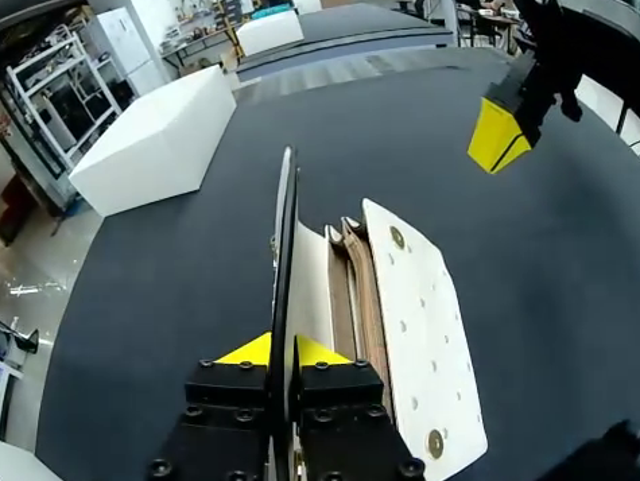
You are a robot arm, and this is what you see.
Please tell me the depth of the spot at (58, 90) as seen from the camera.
about 77in
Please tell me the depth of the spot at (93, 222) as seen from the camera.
about 84in
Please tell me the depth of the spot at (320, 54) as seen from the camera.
about 40in
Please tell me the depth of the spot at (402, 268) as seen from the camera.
about 8in
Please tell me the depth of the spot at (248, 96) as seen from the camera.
about 31in
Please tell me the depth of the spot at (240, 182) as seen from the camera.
about 20in
